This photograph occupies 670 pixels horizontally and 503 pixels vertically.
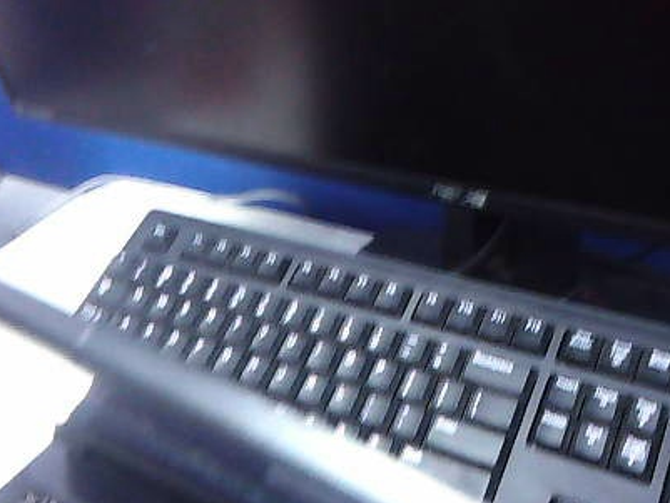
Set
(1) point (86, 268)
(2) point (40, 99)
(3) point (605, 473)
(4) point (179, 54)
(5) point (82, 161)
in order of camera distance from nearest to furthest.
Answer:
(3) point (605, 473)
(4) point (179, 54)
(2) point (40, 99)
(1) point (86, 268)
(5) point (82, 161)

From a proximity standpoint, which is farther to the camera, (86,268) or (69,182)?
(69,182)

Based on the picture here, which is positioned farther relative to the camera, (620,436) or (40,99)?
(40,99)

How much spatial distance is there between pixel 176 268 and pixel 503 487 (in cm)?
24.9

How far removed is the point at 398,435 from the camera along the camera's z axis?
1.234 ft

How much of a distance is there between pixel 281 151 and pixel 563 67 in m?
0.164

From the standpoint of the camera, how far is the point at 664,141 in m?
0.276

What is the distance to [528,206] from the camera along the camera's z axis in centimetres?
32.9

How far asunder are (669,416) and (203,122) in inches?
10.98

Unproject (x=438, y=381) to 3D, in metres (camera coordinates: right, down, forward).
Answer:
(0.053, 0.067, 0.386)

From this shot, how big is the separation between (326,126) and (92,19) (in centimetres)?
14.1

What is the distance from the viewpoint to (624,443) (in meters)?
0.336

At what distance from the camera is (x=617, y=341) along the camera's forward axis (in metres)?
0.365

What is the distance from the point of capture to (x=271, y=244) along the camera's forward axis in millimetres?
479

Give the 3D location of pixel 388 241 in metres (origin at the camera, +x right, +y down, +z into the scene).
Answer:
(0.039, -0.007, 0.550)

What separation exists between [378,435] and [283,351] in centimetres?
7.8

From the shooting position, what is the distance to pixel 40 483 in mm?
411

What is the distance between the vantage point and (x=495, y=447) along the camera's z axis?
0.356m

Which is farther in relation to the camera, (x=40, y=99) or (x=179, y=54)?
(x=40, y=99)

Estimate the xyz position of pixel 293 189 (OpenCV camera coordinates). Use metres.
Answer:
(-0.033, -0.050, 0.619)

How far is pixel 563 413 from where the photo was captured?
35.4 cm

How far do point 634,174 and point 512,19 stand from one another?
78mm

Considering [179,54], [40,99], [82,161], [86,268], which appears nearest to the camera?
[179,54]
